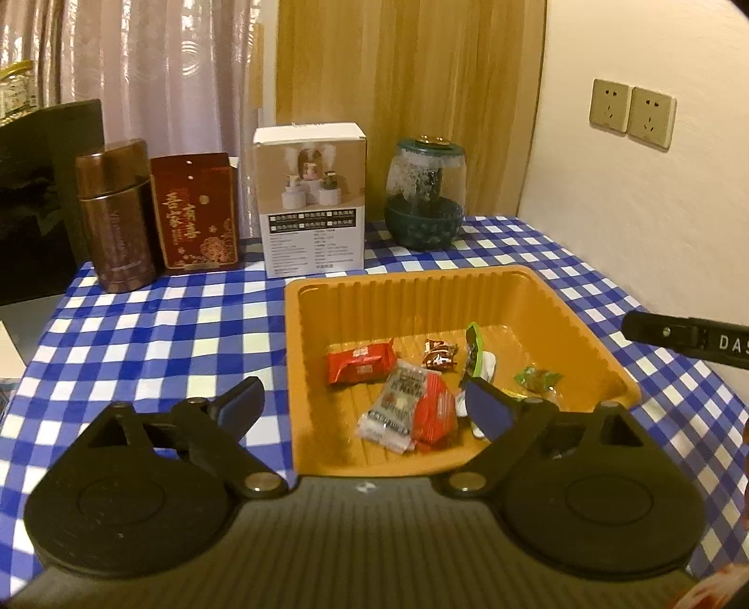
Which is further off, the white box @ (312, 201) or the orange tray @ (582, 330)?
white box
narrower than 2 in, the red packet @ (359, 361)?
Yep.
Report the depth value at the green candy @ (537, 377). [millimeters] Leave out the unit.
297
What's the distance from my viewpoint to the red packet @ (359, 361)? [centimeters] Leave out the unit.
29.5
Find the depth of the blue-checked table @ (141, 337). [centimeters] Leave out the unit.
33.0
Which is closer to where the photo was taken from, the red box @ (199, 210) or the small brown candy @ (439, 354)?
small brown candy
